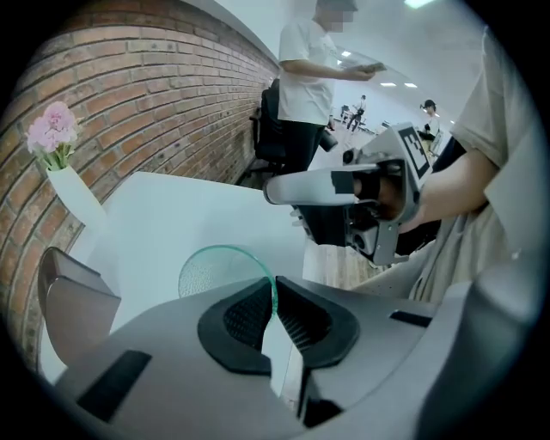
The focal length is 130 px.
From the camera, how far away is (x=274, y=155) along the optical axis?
121.4cm

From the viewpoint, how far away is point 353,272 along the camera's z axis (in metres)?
1.041

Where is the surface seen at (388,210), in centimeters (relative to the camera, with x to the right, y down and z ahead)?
(11.6, -0.6, 10.5)

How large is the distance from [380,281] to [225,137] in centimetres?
118.9

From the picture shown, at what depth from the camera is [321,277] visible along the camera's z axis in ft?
3.302

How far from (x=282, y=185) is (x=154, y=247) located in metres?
0.243

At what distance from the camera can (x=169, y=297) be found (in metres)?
0.137

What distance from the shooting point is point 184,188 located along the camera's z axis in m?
0.276

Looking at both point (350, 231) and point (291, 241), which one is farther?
point (291, 241)

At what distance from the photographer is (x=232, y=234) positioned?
21.4 centimetres

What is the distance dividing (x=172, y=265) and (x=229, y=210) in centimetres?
13.9

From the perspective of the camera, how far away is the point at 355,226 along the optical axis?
0.123 meters

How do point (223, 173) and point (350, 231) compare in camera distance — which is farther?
point (223, 173)

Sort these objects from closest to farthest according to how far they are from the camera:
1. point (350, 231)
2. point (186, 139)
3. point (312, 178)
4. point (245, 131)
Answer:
1. point (312, 178)
2. point (350, 231)
3. point (186, 139)
4. point (245, 131)

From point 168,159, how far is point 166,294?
0.575m

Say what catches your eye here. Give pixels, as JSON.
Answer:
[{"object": "glass cup", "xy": [216, 271]}]

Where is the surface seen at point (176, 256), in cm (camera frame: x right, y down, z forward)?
(-15.6, 6.3, 17.6)

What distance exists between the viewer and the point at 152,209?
227 millimetres
